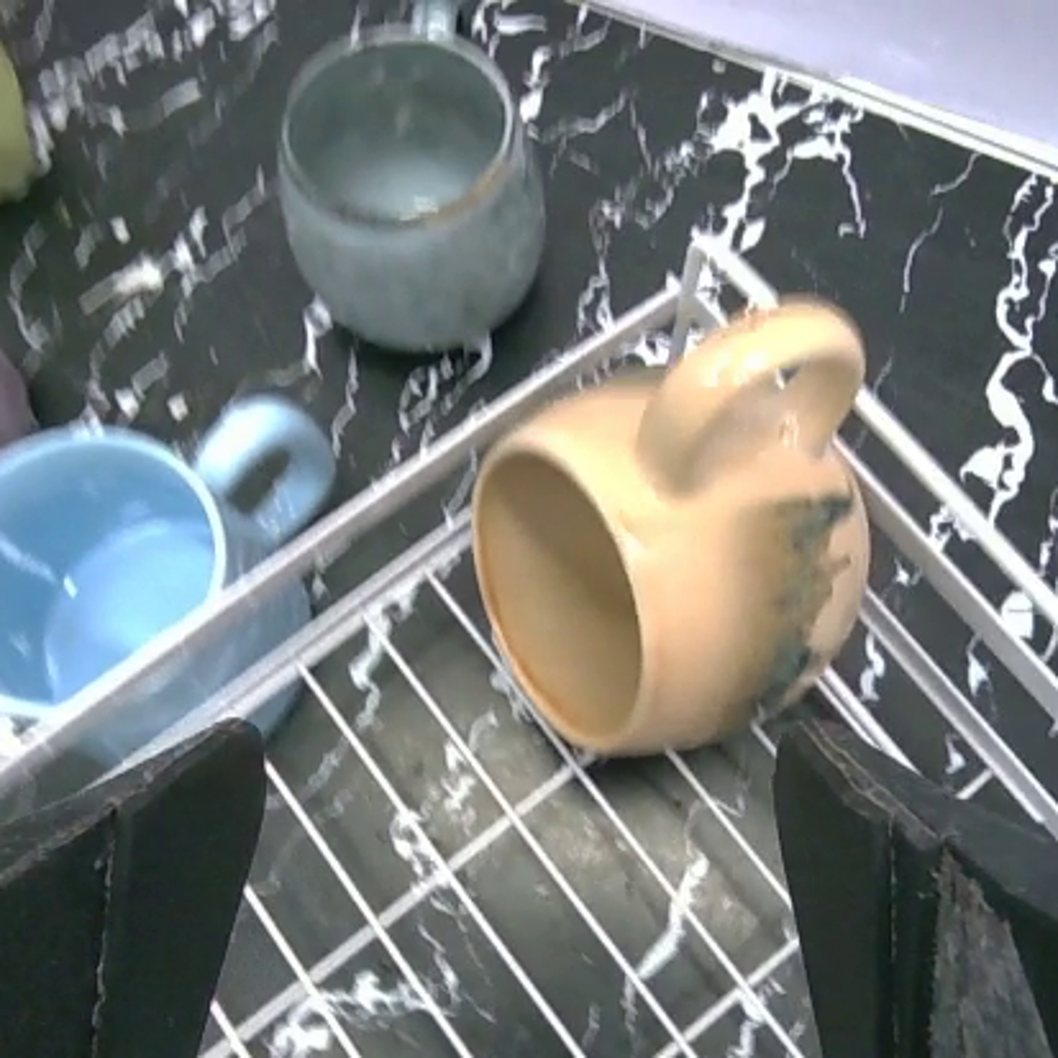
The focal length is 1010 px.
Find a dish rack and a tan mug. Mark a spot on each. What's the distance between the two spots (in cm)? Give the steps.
Dish rack: pixel (400, 646), depth ~ 37.9 cm
Tan mug: pixel (672, 531), depth ~ 22.8 cm
Difference across the image ~ 9.2 cm
Depth difference = 37.9 - 22.8 = 15.1 cm
Straight-line distance = sqrt(difference across the image**2 + depth difference**2) = sqrt(9.2**2 + 15.1**2) = 17.7 cm
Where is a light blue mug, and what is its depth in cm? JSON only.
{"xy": [80, 539], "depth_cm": 35.9}
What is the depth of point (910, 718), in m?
0.372
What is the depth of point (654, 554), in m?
0.228
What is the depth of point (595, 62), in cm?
45.2
